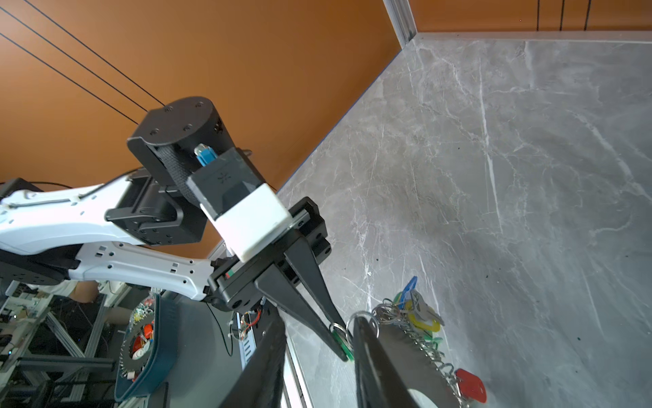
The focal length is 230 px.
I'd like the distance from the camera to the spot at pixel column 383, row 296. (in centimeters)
around 37.7 cm
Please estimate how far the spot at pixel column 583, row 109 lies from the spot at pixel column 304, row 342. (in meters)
around 0.561 m
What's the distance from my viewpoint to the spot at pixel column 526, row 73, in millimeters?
around 406 mm
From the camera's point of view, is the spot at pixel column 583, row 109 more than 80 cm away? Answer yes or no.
no
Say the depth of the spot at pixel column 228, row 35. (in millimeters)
around 535 mm
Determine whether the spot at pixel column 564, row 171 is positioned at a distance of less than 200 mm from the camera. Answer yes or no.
no
